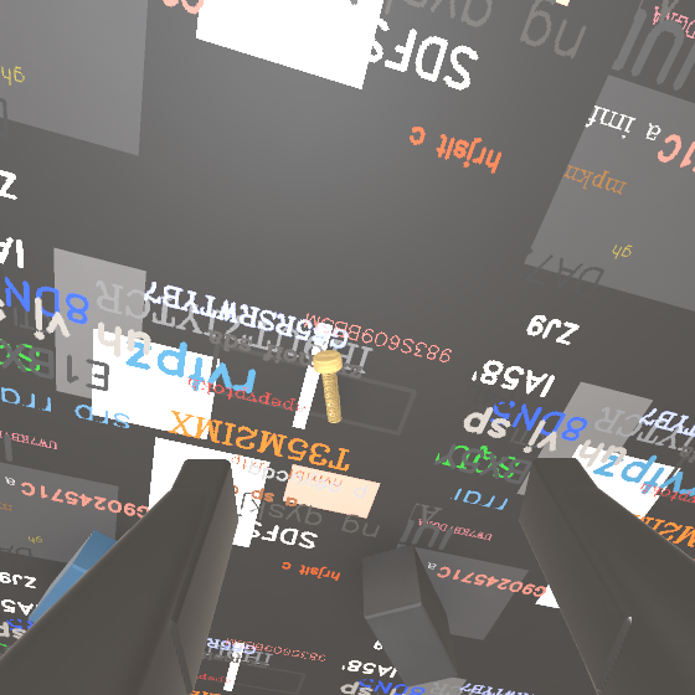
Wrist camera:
<question>how far is it the bolt near (328, 367) to the spot at pixel (524, 418)
Give it in meters.</question>
<answer>The bolt near (328, 367) and the spot at pixel (524, 418) are 0.120m apart.</answer>
<question>What distance is the block near (407, 616) from the camera at? Give it in meters.</question>
<answer>Along the camera's viewing axis, the block near (407, 616) is 0.267m out.</answer>
<question>Which is nearer in depth, the bolt near (328, 367) or the spot at pixel (210, 15)?</question>
<answer>Measured from the camera, the closer of the bolt near (328, 367) and the spot at pixel (210, 15) is the spot at pixel (210, 15).</answer>
<question>i need the depth for the spot at pixel (145, 457)
Give it in meters.</question>
<answer>The spot at pixel (145, 457) is at a depth of 0.273m.</answer>
<question>For this image, determine the depth of the spot at pixel (503, 405). Give it in meters.</question>
<answer>The depth of the spot at pixel (503, 405) is 0.254m.</answer>
<question>camera to the spot at pixel (667, 361) distance pls
Give it in meters.</question>
<answer>Looking through the camera, the spot at pixel (667, 361) is about 0.240m away.</answer>
<question>The spot at pixel (312, 51) is how far from the camera? Give it in meters.</question>
<answer>Relative to the camera, the spot at pixel (312, 51) sits at a depth of 0.182m.</answer>
<question>How far from the camera would you say the spot at pixel (524, 418) is? Give it in meters.</question>
<answer>The range from the camera to the spot at pixel (524, 418) is 0.257m.</answer>
